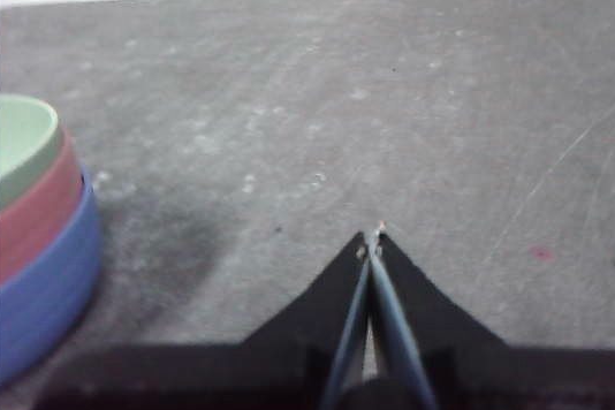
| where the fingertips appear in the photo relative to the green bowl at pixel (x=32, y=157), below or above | Below. |
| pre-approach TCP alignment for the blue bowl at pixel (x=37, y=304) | Left: 0.15m; down: 0.08m. |
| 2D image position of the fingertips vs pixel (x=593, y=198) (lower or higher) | Lower. |
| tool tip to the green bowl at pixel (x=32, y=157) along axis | 0.10m. |
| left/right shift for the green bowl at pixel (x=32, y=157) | Left: 0.15m. |
